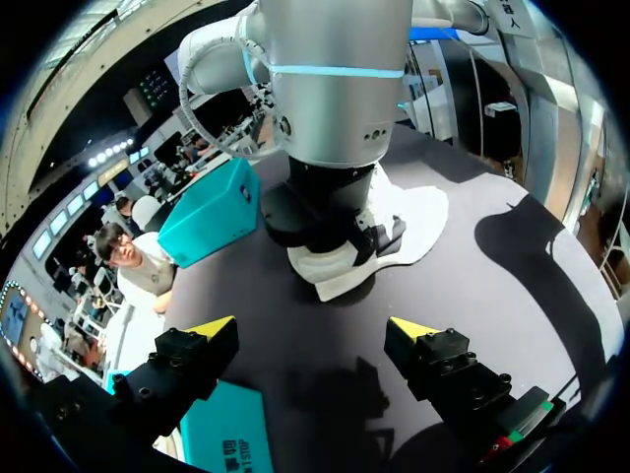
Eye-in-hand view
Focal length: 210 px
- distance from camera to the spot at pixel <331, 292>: 0.31 metres
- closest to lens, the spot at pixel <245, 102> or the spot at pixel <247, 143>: the spot at pixel <247, 143>
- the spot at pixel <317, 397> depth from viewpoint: 0.22 metres
